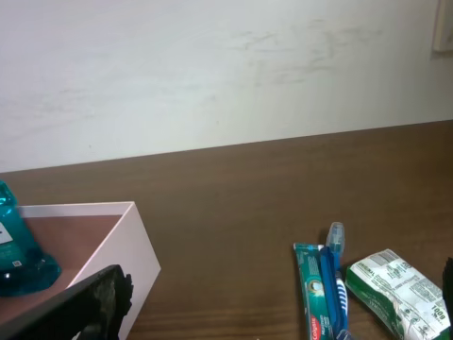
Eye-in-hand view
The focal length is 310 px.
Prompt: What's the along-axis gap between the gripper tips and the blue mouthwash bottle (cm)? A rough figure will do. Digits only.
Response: 17

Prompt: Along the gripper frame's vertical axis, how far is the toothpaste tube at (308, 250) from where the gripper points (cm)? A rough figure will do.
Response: down 14

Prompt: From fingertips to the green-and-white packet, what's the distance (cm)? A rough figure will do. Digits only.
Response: 19

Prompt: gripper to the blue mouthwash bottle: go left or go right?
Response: left

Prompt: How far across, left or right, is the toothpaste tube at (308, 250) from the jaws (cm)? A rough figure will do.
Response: right 4

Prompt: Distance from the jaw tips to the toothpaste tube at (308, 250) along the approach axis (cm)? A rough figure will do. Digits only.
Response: 19

